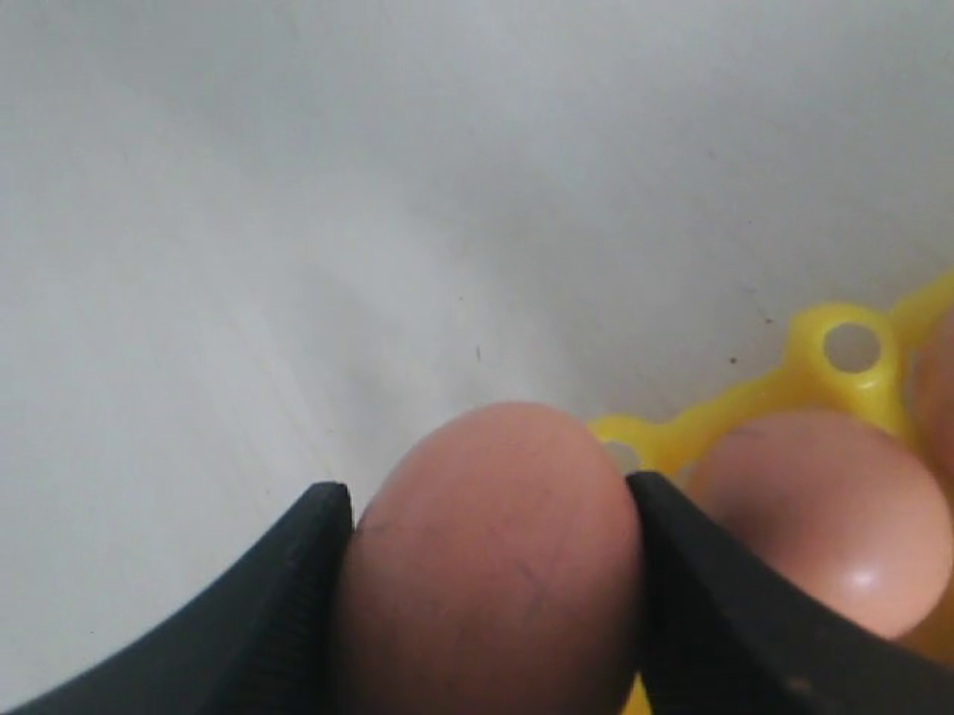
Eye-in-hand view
> Euclidean distance, fingertips → the brown egg seen at (492, 583) in m?
0.032 m
> Euclidean distance, fingertips → the yellow tray seen at (850, 391) in m?
0.069 m
